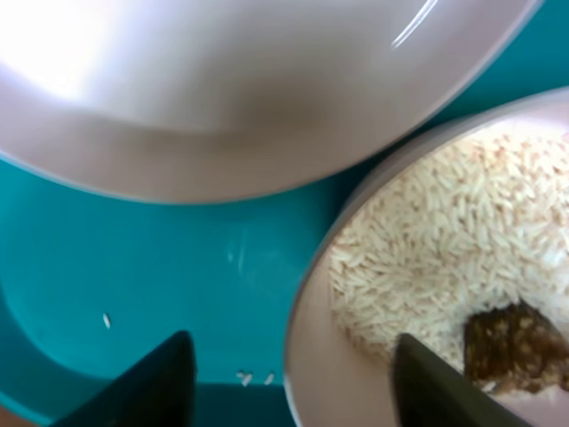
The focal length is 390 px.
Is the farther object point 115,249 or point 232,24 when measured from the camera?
point 115,249

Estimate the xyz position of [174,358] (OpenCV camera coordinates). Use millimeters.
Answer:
(-23, 30, 80)

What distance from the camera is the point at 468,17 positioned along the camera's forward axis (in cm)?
9.2

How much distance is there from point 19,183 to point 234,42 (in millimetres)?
88

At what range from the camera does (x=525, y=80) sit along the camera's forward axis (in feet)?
0.350

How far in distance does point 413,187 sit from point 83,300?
12.5cm

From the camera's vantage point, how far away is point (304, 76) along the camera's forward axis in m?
0.108

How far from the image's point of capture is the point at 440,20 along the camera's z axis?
9.6 cm

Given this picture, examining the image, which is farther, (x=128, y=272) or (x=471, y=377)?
(x=128, y=272)

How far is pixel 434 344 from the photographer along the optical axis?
0.124m

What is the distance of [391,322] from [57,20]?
5.20 inches

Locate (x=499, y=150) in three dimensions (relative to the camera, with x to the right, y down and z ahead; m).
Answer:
(0.062, -0.018, 0.109)

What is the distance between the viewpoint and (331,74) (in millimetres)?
107

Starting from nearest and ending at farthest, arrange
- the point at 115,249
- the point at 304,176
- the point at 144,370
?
1. the point at 144,370
2. the point at 304,176
3. the point at 115,249

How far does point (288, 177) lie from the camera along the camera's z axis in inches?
4.08

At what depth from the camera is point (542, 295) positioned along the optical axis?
11.4 centimetres

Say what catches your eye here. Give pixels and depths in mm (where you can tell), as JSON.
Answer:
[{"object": "teal serving tray", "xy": [94, 261], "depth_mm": 139}, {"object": "brown food scrap", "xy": [526, 349], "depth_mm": 106}, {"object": "smaller white dish", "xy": [313, 344]}]

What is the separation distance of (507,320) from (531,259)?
2.0 cm
